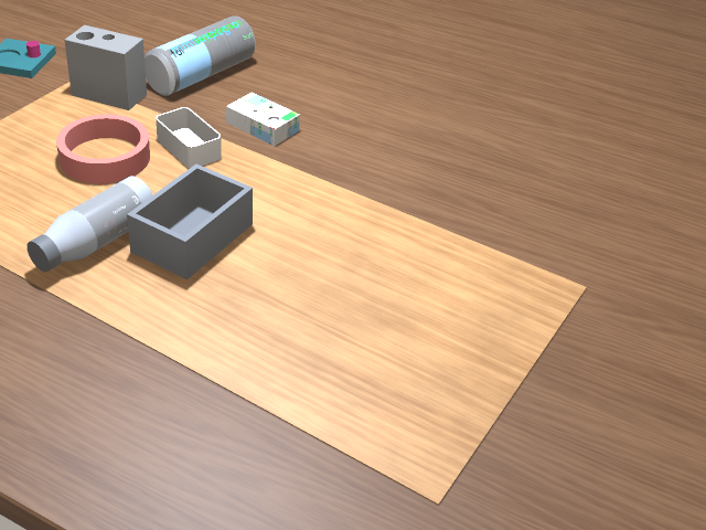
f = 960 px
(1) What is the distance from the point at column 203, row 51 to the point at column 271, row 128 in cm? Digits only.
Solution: 14.7
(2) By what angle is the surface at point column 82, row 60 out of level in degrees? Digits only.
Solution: 90
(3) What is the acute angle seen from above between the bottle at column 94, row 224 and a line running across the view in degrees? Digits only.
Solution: 53
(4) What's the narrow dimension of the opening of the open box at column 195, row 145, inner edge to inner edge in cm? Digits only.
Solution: 3.7
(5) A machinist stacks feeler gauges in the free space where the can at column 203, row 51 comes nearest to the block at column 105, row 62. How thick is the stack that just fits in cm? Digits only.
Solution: 0.9
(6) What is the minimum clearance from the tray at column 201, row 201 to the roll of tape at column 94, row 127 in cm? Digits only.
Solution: 7.6
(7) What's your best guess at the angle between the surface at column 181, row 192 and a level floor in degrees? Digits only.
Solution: 90
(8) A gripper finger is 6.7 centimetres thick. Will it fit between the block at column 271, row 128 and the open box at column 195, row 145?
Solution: No
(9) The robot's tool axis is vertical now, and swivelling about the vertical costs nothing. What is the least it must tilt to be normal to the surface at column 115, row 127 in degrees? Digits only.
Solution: 90
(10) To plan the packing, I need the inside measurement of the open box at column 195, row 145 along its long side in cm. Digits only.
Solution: 6.9
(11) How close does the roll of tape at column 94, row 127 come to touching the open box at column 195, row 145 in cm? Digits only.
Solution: 1.5
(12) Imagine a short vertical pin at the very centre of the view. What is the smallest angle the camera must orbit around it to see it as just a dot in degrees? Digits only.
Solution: 51
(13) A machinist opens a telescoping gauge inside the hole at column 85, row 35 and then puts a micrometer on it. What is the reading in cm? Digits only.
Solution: 2.0
